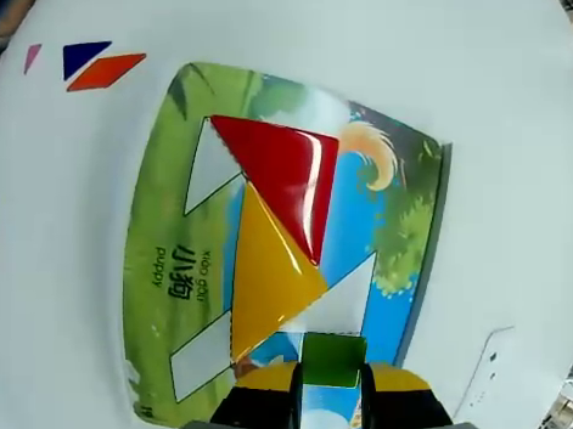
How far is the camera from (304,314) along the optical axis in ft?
0.378

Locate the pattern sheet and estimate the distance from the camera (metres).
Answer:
[168,193], 0.106 metres

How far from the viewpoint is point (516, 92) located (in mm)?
163

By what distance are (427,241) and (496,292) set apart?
128 millimetres

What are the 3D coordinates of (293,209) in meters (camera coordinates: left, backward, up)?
(-0.003, -0.114, 0.002)

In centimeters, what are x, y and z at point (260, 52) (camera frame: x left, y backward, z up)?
(1.9, -13.0, 9.6)

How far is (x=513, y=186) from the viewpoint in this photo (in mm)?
163

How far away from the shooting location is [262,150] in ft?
0.369

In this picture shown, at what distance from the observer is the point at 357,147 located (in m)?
0.119

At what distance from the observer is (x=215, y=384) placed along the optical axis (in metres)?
0.108

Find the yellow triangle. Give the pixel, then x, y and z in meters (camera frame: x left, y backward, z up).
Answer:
(265, 274), at (0.010, -0.113, -0.026)

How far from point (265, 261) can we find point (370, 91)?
117mm

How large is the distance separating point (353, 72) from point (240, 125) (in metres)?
0.081

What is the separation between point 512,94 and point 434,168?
0.174 m

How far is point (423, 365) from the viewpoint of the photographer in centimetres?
15.5

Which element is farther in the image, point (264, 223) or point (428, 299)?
point (428, 299)

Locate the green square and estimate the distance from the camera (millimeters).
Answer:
(330, 359), 108 millimeters

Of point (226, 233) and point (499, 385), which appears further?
point (499, 385)

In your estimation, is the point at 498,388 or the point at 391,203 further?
the point at 498,388

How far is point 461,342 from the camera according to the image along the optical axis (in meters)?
0.161
